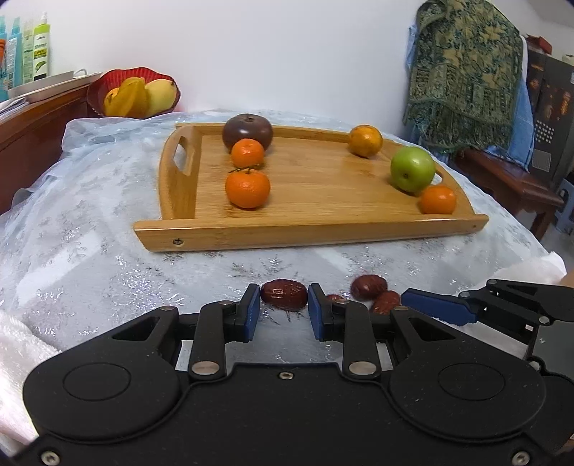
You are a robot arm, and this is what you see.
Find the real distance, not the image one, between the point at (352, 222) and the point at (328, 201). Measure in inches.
2.4
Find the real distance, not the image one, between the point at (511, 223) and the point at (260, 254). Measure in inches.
17.9
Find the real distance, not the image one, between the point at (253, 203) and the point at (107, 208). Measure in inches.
5.8
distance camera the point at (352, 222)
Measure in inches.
8.2
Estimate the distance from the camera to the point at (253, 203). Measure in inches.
8.8
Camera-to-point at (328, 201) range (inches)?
10.4
